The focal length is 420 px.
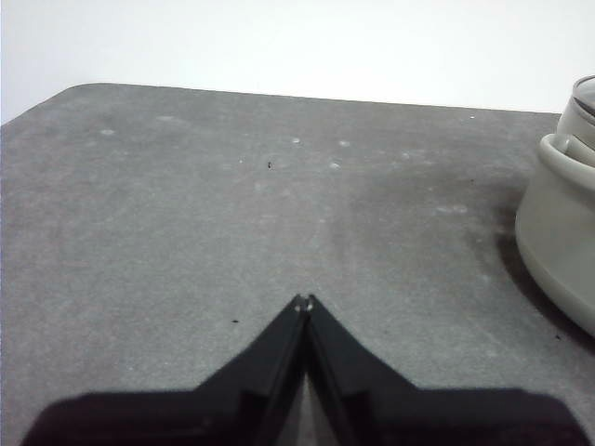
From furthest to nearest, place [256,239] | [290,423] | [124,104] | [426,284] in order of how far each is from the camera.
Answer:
[124,104], [256,239], [426,284], [290,423]

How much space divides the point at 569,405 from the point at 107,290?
303mm

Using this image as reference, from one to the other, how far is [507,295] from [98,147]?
0.457m

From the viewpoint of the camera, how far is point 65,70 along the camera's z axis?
27.70 inches

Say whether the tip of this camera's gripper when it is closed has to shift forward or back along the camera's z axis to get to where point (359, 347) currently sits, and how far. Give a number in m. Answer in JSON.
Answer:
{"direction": "back", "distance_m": 0.038}

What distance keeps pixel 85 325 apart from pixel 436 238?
0.940ft

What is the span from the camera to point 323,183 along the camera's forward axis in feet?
1.511

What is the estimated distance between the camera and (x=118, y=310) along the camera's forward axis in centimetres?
28.4

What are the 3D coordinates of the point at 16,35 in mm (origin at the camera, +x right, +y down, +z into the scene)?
(-461, -301, 674)

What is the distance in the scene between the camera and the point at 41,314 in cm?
27.7

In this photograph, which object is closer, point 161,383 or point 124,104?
point 161,383

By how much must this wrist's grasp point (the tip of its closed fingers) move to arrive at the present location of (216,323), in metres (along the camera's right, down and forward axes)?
(-0.058, 0.040, 0.147)

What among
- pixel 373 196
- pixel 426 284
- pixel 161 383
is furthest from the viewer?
pixel 373 196

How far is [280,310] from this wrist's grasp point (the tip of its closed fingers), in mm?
165

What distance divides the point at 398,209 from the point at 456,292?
12.3 centimetres

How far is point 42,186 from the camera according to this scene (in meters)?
0.414

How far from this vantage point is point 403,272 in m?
0.338

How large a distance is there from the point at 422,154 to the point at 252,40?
341 mm

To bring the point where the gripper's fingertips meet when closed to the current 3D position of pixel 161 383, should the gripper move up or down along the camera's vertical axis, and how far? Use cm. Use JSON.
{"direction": "down", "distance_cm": 6.4}

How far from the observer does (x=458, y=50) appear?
68.9 cm

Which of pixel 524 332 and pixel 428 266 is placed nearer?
pixel 524 332

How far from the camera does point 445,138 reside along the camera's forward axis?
59.7 centimetres

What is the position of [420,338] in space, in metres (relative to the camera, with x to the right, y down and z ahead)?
(0.077, 0.076, 0.280)

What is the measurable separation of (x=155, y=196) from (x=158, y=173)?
5.2 cm

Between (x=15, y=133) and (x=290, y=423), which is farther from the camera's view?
(x=15, y=133)

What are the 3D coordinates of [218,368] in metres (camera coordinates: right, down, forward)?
(-0.051, 0.086, 0.251)

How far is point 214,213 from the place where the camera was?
0.393 m
